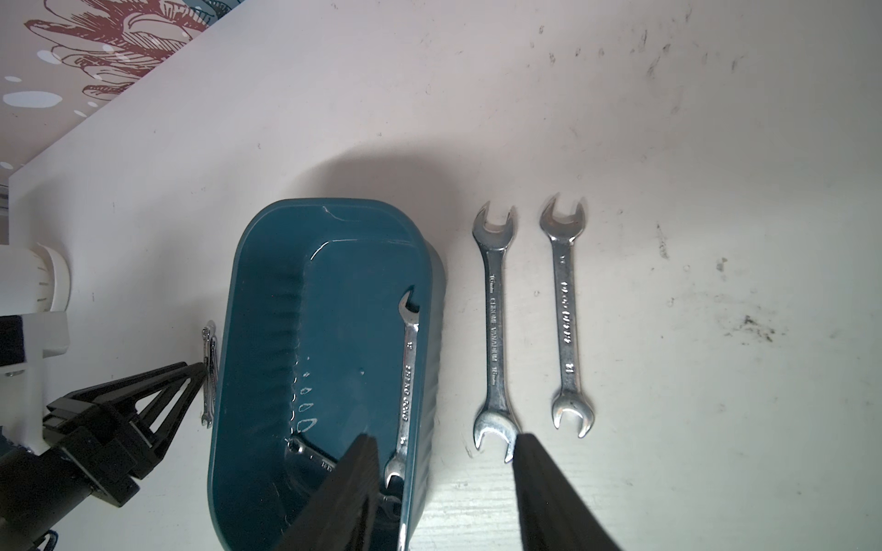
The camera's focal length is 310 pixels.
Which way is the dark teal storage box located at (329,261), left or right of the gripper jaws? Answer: Left
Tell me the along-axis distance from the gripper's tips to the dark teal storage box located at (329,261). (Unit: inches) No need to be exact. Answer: 8in
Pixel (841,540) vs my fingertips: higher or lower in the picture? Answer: Lower
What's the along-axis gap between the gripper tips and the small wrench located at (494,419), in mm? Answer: 95mm
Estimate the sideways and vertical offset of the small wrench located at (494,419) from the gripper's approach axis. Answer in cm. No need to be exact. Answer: 4cm to the right, 10cm down
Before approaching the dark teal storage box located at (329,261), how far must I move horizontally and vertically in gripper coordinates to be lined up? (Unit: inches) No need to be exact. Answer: 4in to the left, 1in down
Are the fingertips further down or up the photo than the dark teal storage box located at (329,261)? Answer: Down
